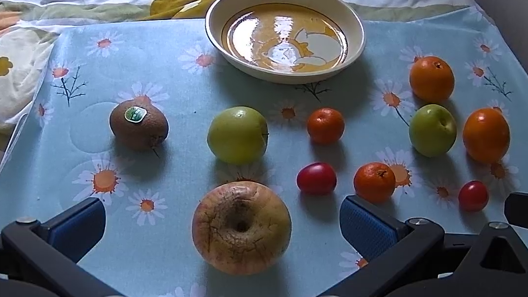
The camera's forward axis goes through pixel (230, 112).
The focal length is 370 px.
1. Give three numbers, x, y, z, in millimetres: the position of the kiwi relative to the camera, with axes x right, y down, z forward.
(-76, 8, 332)
